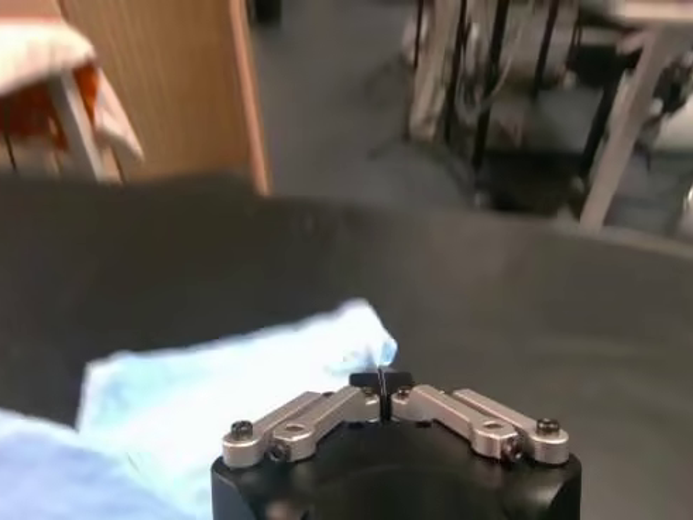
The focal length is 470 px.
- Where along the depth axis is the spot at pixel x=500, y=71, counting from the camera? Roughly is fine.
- Roughly 6 ft from the viewpoint.
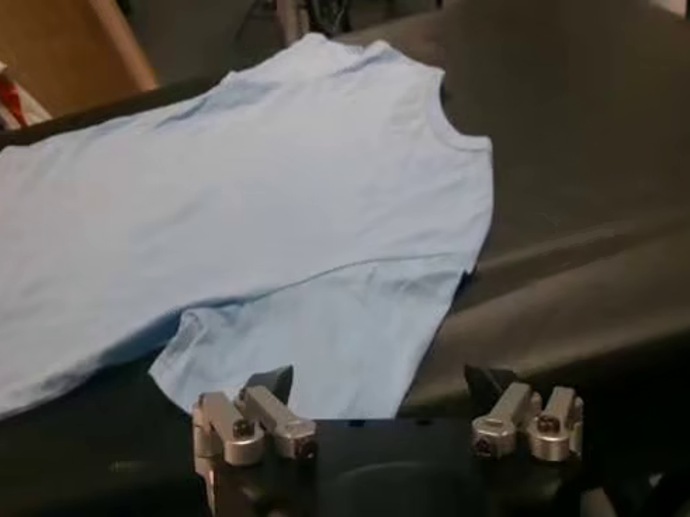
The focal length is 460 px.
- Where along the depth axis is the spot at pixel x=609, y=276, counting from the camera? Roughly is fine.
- Roughly 1 ft from the viewpoint.
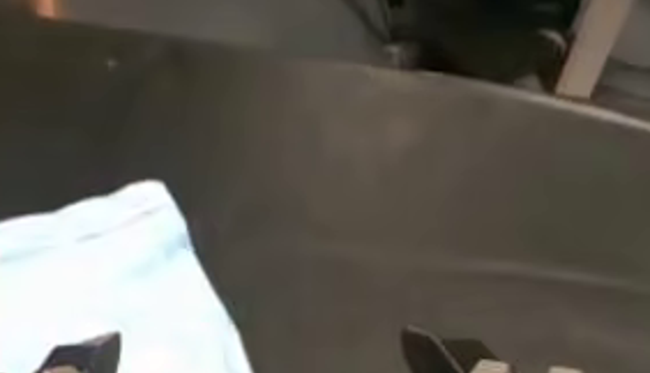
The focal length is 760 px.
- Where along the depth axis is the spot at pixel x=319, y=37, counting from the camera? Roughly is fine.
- Roughly 7 ft from the viewpoint.
